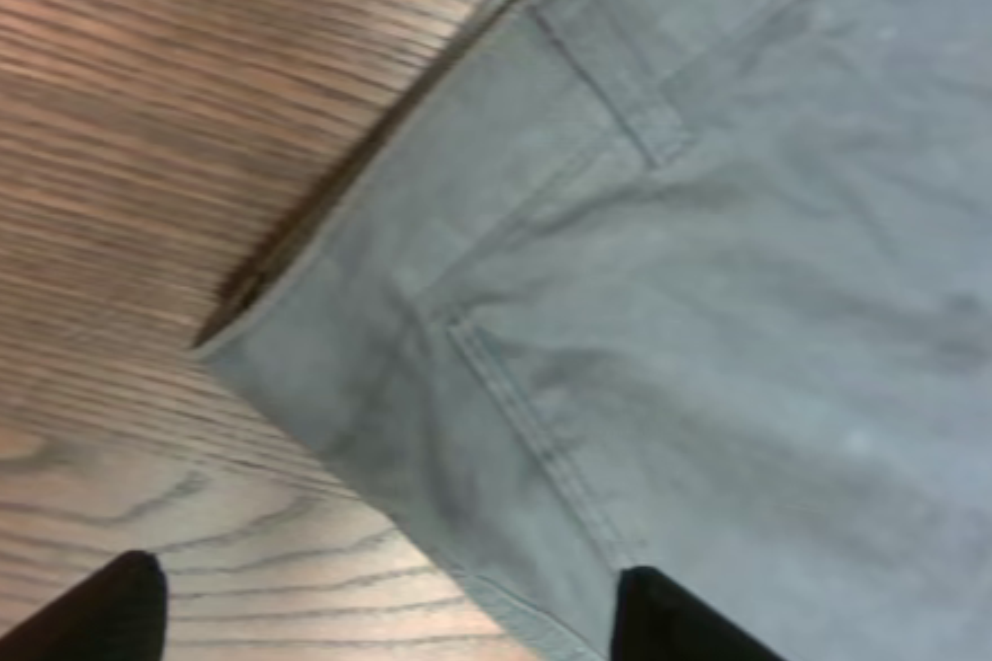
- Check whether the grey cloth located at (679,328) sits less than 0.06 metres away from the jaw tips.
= no
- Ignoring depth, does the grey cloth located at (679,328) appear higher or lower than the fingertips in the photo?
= higher
